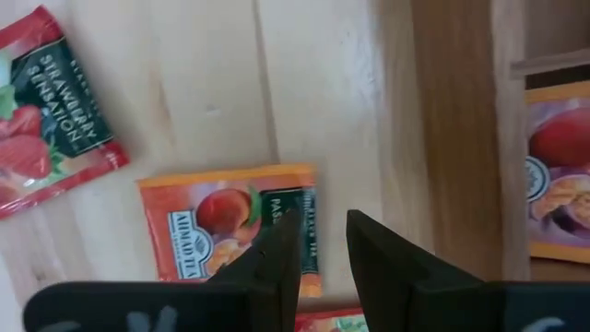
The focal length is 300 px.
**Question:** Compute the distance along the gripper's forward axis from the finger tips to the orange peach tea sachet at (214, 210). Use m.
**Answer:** 0.020 m

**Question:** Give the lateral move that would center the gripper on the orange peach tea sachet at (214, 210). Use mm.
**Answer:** 47 mm to the left

